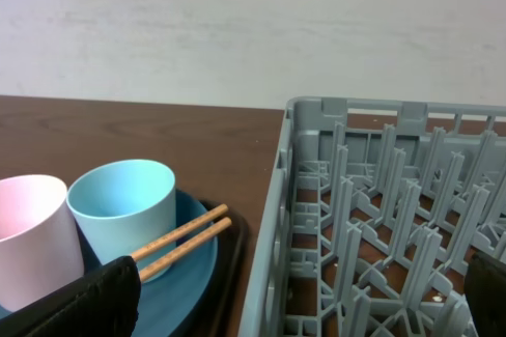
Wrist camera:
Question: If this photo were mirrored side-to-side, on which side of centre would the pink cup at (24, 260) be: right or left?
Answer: right

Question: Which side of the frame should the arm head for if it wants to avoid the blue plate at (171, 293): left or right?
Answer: right

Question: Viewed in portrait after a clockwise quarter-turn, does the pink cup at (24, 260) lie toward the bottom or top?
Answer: top

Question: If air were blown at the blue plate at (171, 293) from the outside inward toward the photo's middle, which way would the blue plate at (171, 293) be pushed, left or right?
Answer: right

